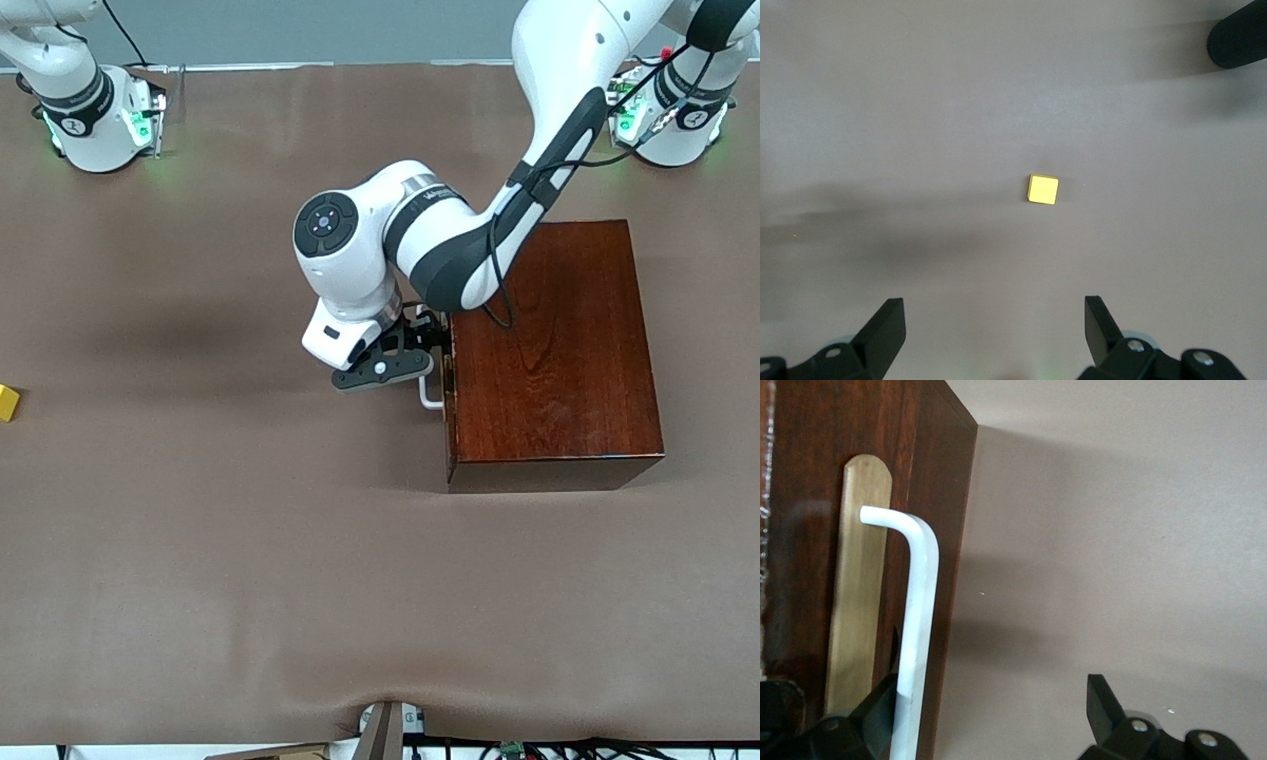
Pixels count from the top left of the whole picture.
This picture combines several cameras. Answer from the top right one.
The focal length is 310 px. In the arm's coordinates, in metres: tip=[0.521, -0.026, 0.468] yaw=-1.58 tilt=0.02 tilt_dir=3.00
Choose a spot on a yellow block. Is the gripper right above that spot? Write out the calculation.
Yellow block: at (1043, 189)
Where the gripper would land: (1008, 190)
Offset right in the image: about 0.068 m
Offset up in the image: about 0.006 m
Image right, in the arm's axes = (cos(yaw), sin(yaw)) = (cos(-1.58), sin(-1.58)) = (-0.009, -1.000)
Image up, in the arm's axes = (-sin(yaw), cos(yaw)) = (1.000, -0.009)
Move = offset right * image right + offset up * image up = 0.068 * (-0.009, -1.000) + 0.006 * (1.000, -0.009) = (0.005, -0.068) m
Target = tip + move = (0.521, -0.026) + (0.005, -0.068) = (0.526, -0.094) m
Distance to move = sqrt(0.005^2 + (-0.068)^2) = 0.068 m
Lined up (within 0.02 m)? 0.068 >= 0.02, so no
